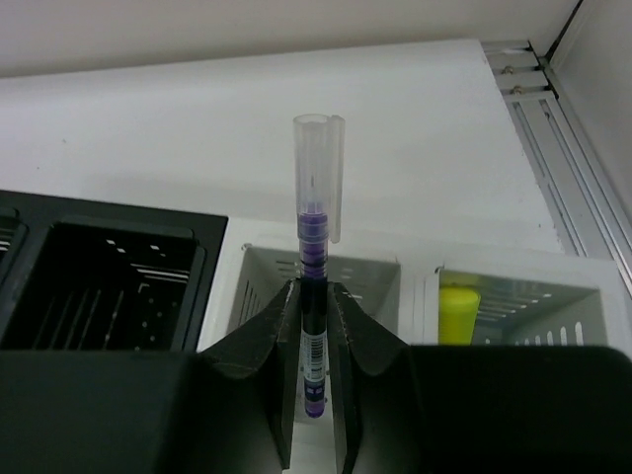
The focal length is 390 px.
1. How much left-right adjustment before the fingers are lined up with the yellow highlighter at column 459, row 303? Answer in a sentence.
To line the gripper up with the yellow highlighter at column 459, row 303, it needs to move 71 millimeters to the right.
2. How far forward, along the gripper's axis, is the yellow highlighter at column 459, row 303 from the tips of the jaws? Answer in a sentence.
The fingertips would come level with the yellow highlighter at column 459, row 303 after a forward move of 17 millimeters.
